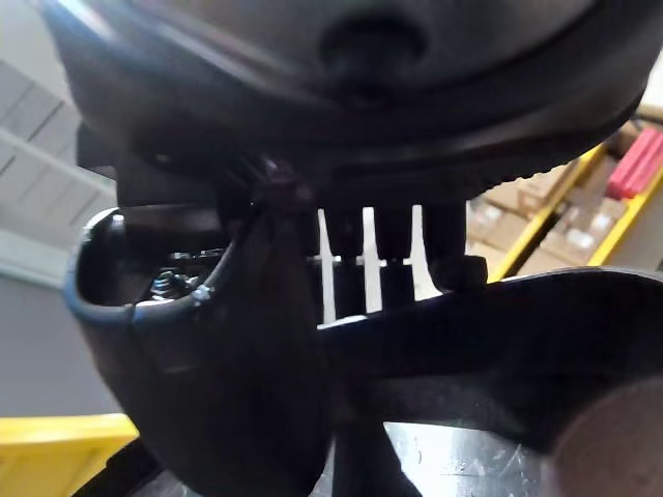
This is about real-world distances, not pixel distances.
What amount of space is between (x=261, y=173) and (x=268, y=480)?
6.9 centimetres

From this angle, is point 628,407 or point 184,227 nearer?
point 184,227

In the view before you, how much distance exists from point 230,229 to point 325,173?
23 mm

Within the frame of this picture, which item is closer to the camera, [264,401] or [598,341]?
[264,401]

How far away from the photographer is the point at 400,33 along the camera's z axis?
1.76 inches

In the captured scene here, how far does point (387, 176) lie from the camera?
6.4 cm

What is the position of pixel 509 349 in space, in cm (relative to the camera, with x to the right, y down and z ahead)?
(5.5, 3.1, 10.1)

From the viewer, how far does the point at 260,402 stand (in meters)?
0.064

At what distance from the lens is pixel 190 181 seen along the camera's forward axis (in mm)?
64

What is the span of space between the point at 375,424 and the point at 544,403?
0.058 m

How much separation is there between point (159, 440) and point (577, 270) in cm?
12.6

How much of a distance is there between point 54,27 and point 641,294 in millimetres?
163

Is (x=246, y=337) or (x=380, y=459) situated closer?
(x=246, y=337)

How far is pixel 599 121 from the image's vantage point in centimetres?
6.1

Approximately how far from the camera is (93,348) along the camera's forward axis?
0.057 metres

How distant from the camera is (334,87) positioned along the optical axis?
1.98 inches

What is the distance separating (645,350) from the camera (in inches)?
4.17

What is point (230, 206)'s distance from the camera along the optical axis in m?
0.065

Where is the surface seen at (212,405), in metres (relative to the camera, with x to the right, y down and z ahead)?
(-0.024, 0.029, 0.059)

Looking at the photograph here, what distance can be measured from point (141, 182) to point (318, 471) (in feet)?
0.275

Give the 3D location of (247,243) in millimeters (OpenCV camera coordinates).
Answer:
(-18, -2, 60)
